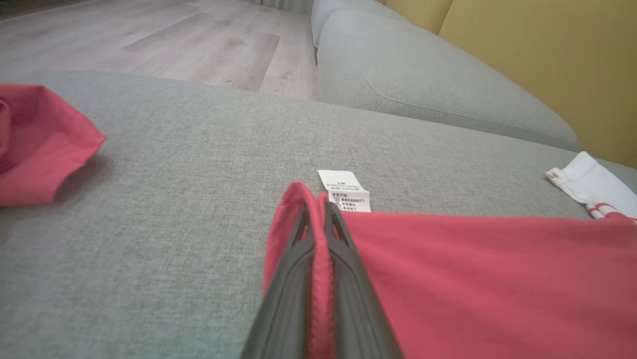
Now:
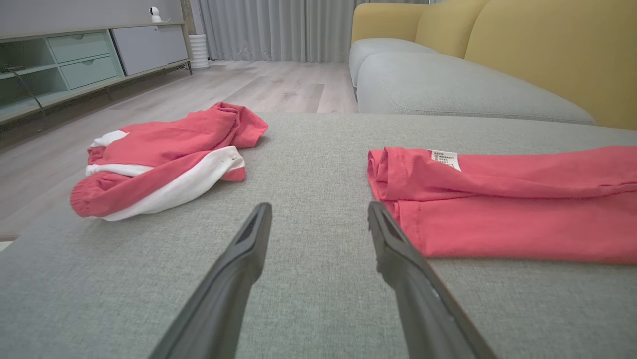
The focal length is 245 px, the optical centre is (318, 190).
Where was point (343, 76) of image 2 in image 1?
[303, 30]
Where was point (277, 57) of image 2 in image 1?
out of view
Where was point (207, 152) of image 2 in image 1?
out of view
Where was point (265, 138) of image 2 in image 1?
[102, 168]
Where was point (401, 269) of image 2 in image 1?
on the gripper
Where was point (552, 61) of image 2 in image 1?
[539, 59]
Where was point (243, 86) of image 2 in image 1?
[177, 22]
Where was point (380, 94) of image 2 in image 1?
[349, 67]
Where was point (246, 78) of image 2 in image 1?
[183, 12]
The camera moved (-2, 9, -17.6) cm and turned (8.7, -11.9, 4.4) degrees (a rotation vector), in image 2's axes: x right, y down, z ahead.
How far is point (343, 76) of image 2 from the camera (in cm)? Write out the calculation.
Same point in image 1: (303, 30)
Lens distortion: small
Without the rotation = (303, 30) rotated by (-8.7, 11.9, -4.4) degrees = (343, 78)
Shift in y = 78 - 76 = 2 px, too small to triangulate
Estimated depth ≈ 260.3 cm
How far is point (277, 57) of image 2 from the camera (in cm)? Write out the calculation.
Same point in image 1: out of view, so can't triangulate
Estimated depth ≈ 343.8 cm
